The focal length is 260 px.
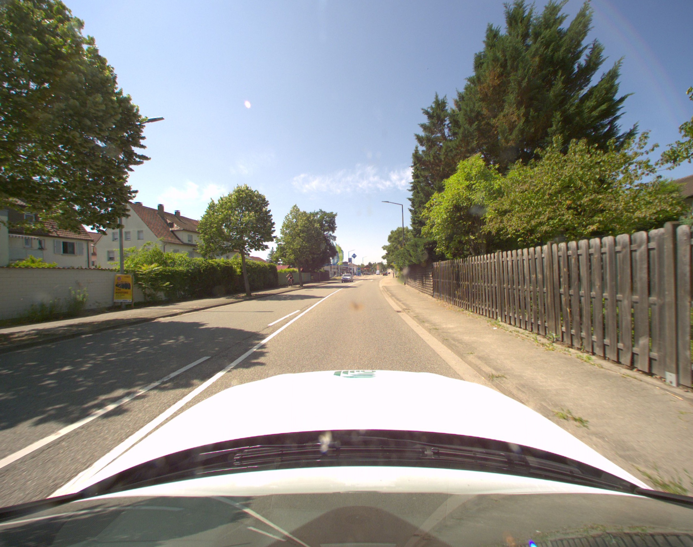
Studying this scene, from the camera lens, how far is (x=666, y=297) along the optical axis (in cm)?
309

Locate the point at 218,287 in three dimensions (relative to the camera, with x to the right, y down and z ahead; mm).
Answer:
(-9550, 1111, 18591)

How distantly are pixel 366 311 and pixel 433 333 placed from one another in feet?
13.5

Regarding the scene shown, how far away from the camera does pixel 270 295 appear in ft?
60.4

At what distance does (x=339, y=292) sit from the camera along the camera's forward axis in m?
20.9

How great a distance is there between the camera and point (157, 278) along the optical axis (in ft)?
46.5

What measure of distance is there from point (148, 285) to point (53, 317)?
479 cm

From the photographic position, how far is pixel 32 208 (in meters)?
7.99

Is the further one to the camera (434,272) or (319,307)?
(434,272)

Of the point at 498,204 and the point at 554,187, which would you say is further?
the point at 498,204

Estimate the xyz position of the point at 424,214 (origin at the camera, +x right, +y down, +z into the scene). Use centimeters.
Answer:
(302, -234, 1061)

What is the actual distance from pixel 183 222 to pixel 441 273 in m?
47.8

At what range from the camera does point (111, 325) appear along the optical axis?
765cm

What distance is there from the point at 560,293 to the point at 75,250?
135 ft

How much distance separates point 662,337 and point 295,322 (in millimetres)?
7326

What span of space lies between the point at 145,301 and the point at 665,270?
704 inches

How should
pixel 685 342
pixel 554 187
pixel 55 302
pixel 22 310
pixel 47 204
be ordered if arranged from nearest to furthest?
1. pixel 685 342
2. pixel 554 187
3. pixel 47 204
4. pixel 22 310
5. pixel 55 302

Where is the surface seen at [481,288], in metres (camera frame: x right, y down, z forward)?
(3.99, 0.51, 7.94)

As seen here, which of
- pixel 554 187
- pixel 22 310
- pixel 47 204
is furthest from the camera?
pixel 22 310

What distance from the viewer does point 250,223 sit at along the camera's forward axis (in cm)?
1626

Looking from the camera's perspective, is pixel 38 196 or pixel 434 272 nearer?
pixel 38 196

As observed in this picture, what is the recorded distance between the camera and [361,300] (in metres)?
14.5

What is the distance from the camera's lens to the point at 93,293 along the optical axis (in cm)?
1126
